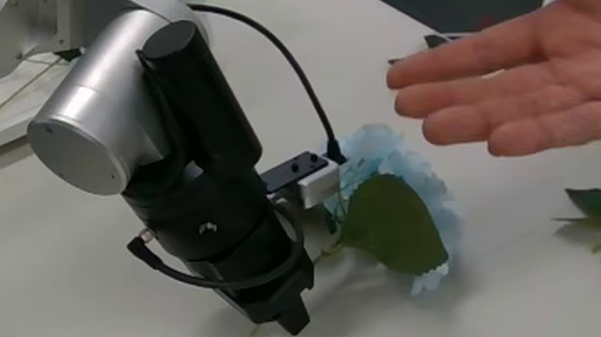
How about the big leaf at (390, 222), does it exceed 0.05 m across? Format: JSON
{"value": true}
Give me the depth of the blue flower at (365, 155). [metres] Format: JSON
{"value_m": 0.567}
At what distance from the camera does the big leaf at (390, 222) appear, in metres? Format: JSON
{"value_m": 0.520}
